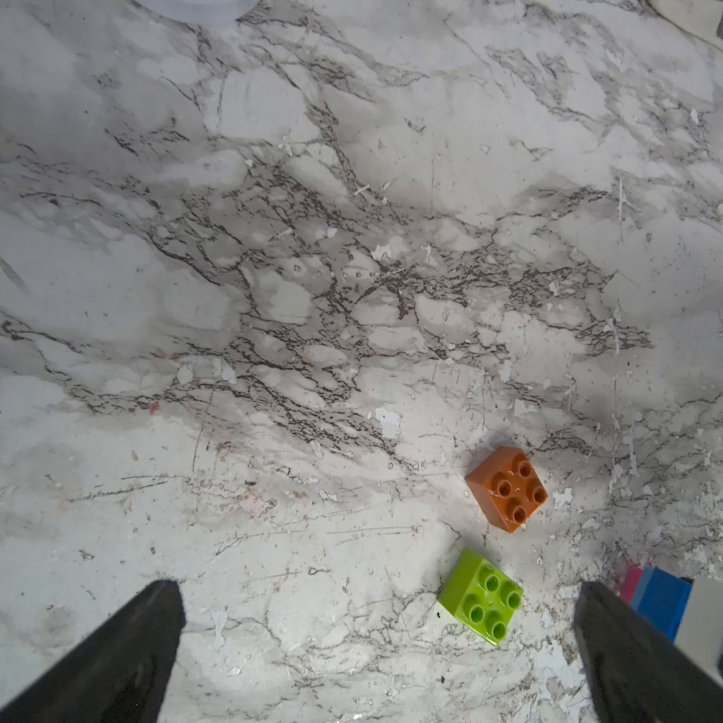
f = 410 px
What would you say the width of the orange lego brick at x=505, y=483 is?
I'd say 3.5 cm.
How far does the orange lego brick at x=505, y=483 lie from the point of view of this shot?
Estimated at 21.9 cm.
